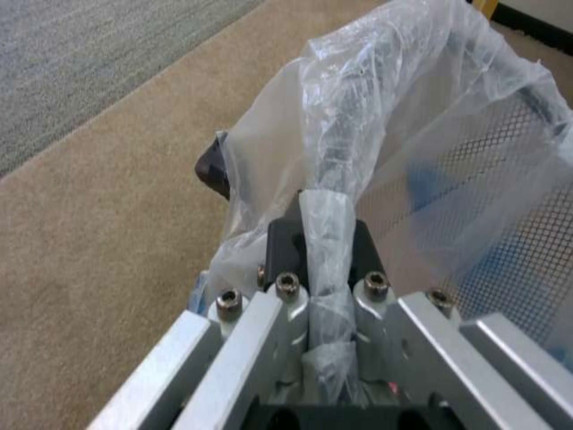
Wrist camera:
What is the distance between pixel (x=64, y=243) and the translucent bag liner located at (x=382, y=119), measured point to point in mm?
400mm.
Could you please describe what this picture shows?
A robot gripper with silvery metal bars is at a mesh bin lined with a translucent plastic bag, above a brown and grey carpeted floor.
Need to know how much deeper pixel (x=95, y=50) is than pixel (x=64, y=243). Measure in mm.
222mm.
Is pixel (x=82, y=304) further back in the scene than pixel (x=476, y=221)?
Yep.
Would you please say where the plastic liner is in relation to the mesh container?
The plastic liner is inside the mesh container and folded over its rim.
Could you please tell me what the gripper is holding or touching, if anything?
A translucent plastic bag over a bin's rim
